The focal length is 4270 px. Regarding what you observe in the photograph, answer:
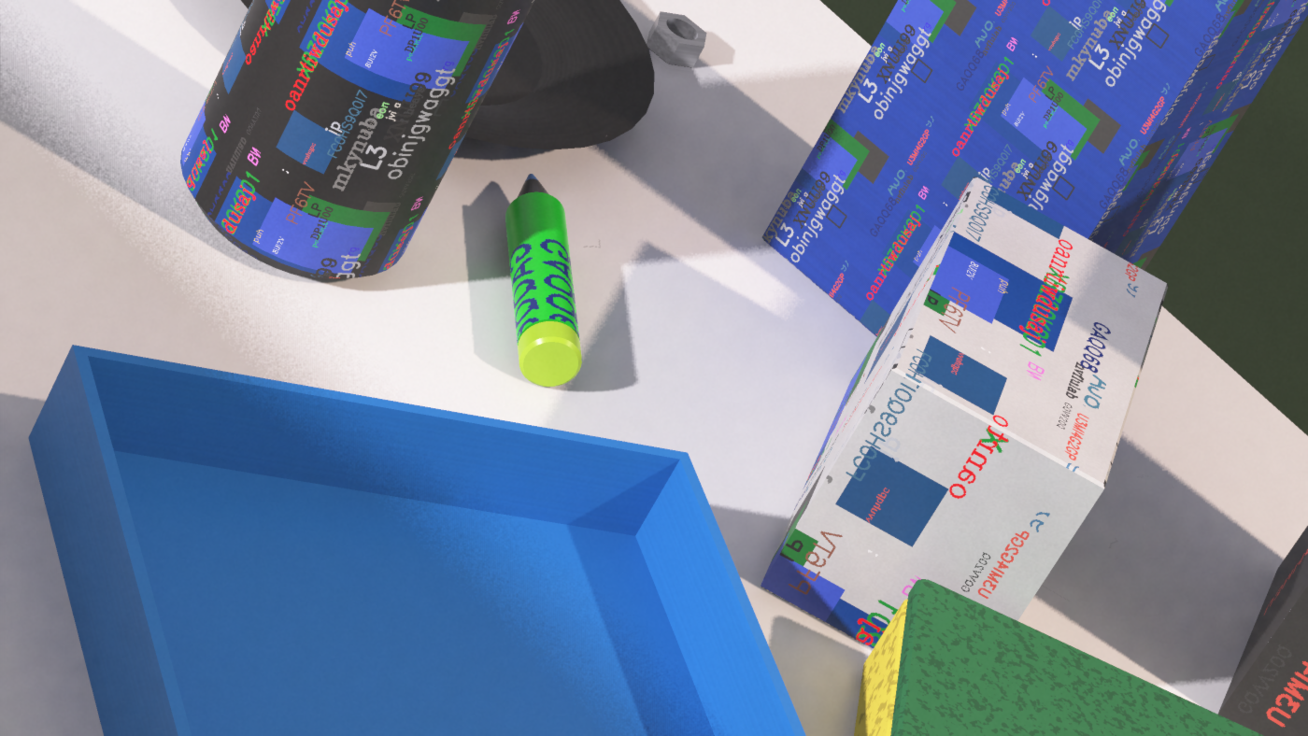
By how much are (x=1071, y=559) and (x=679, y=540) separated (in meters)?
0.16

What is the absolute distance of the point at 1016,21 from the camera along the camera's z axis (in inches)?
46.86

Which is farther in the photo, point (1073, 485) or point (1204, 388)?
point (1204, 388)

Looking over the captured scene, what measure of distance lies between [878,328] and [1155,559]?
0.344 feet

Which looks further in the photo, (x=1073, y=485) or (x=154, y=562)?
(x=1073, y=485)

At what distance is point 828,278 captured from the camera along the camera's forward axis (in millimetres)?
1247

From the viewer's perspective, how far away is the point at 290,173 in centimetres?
111.0

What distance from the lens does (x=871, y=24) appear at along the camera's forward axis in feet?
10.16

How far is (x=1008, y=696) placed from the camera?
106.8 centimetres

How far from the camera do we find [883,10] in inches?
122.97

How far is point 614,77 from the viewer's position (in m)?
1.27

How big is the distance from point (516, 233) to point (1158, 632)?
210 millimetres

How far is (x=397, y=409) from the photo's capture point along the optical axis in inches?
41.42

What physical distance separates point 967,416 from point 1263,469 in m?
0.23

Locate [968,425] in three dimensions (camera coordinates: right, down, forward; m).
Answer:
(0.079, 0.015, 1.079)

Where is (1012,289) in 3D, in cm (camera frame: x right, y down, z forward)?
(9.5, -2.1, 113.5)

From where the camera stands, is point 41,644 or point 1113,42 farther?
point 1113,42

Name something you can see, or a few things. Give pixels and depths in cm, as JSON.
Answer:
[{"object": "nut", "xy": [676, 39], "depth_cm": 131.1}, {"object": "marker", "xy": [542, 287], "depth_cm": 115.3}]
